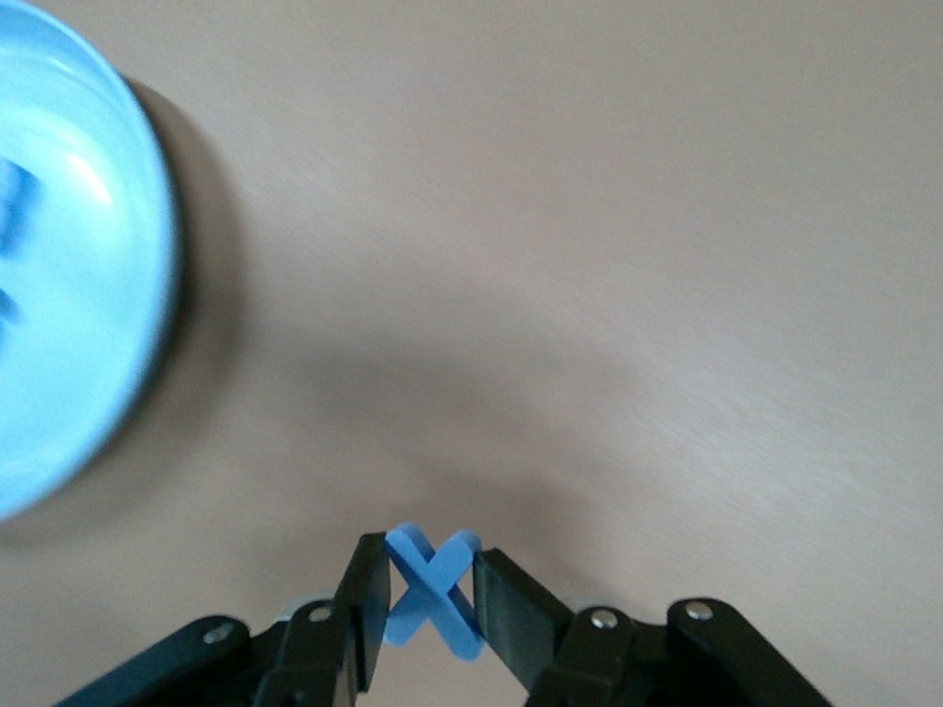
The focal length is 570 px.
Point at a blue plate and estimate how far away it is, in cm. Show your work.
Location: (90, 249)
Opposite edges: (89, 46), (89, 460)
Apparent size = 460 - 46 = 414 px
Real size ≈ 14.8 cm
Depth = focal length · real size / apparent size = 570 · 14.8 / 414 = 20.4 cm
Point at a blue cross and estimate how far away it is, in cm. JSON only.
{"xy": [433, 597], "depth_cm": 14.0}
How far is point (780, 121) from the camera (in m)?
0.185
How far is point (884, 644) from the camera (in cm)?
17.3
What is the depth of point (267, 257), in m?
0.208
